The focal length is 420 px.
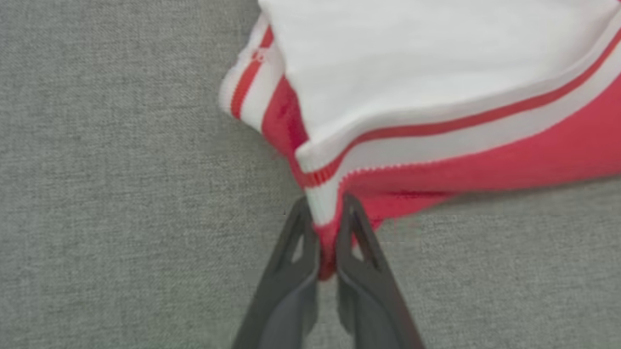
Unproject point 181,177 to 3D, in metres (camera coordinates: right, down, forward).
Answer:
(-0.042, 0.001, 0.136)

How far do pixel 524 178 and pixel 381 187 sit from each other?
5.2 centimetres

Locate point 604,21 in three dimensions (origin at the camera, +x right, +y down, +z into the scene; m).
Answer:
(0.116, -0.061, 0.161)

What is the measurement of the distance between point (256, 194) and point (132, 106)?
5.1 cm

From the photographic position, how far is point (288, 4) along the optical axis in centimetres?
14.5

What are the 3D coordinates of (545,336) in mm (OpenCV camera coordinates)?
(80, 55, 139)

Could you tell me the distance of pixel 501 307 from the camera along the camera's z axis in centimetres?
13.9

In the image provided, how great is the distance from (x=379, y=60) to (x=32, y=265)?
0.424ft

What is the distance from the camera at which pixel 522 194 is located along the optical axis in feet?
0.485

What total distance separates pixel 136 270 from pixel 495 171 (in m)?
0.123

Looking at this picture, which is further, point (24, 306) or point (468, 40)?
point (468, 40)

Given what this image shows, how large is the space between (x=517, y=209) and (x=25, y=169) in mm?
166

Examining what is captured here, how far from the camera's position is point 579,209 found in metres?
0.149

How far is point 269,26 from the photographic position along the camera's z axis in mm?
142

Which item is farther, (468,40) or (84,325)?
(468,40)

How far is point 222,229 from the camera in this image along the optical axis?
0.440 feet

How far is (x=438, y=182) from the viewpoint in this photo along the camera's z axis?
141 mm

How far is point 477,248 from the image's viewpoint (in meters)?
0.142

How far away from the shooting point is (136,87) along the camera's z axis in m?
0.141

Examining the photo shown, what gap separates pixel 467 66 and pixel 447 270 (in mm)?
73

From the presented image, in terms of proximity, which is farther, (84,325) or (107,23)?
(107,23)
